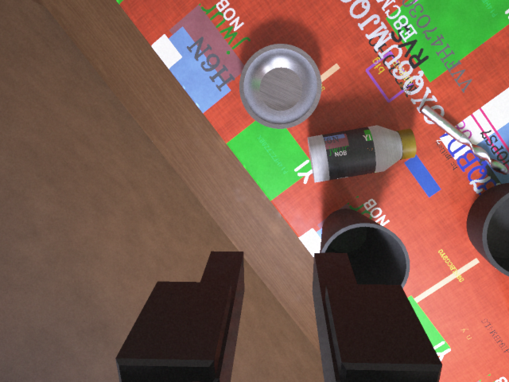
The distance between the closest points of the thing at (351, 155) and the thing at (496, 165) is 0.03 metres.
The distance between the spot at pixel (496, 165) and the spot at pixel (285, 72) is 0.24 metres.
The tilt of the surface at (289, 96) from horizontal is 0 degrees.
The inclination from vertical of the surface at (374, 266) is 6 degrees.
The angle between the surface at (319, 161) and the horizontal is 1 degree.
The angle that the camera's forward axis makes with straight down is 11 degrees.
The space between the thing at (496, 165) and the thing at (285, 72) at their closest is 0.11 metres.
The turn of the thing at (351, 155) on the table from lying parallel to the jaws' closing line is 10 degrees.
